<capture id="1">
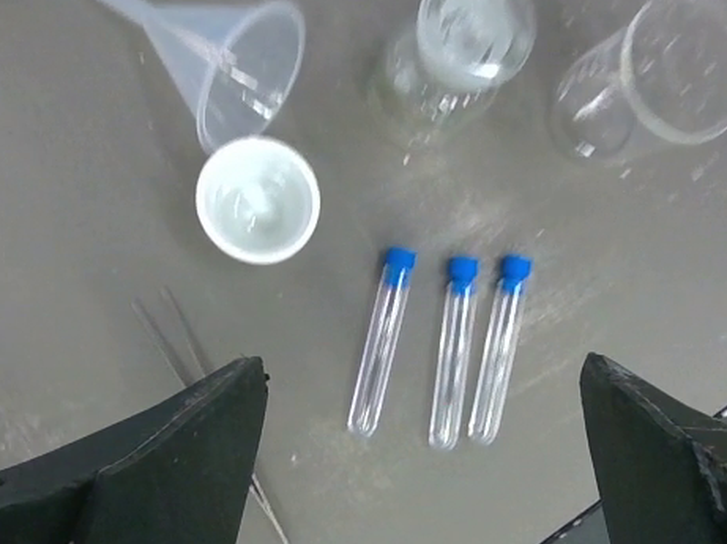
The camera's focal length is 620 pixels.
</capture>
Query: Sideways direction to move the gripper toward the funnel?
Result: left
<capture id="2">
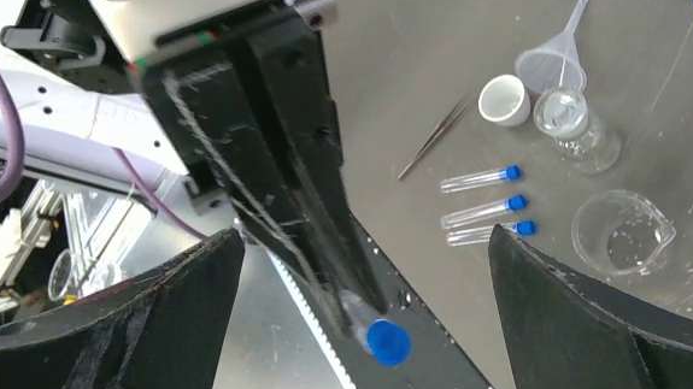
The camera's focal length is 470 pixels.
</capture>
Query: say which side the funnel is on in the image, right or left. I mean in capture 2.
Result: right
